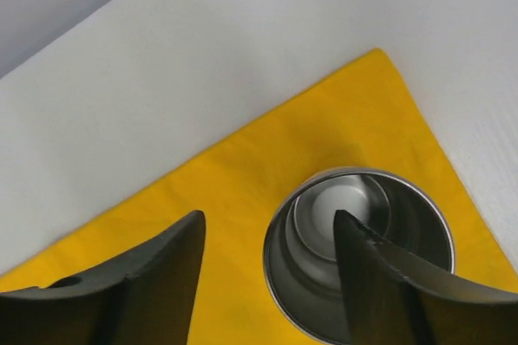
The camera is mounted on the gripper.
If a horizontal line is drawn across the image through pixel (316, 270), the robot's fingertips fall above it.
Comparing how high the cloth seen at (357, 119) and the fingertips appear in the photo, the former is higher.
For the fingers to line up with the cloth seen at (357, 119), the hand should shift 5.4 cm right.
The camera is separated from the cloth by 21.0 cm.
